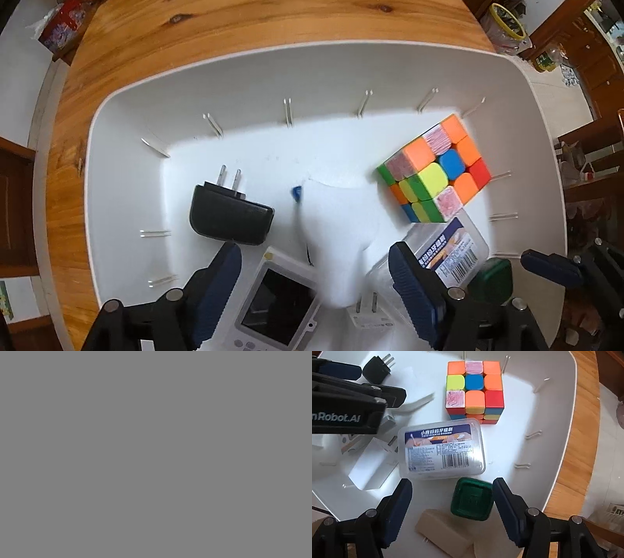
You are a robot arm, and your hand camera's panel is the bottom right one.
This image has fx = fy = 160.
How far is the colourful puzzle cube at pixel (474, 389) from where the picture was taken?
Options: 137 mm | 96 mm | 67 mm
137 mm
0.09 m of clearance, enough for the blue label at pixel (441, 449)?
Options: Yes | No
Yes
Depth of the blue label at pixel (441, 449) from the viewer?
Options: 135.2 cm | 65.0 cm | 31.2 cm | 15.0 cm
15.0 cm
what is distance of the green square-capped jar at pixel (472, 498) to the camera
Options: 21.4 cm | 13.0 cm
13.0 cm
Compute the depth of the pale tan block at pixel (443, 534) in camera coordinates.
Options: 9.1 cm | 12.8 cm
12.8 cm
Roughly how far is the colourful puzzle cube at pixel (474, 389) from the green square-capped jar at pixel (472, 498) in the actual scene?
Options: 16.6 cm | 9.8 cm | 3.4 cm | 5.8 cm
9.8 cm
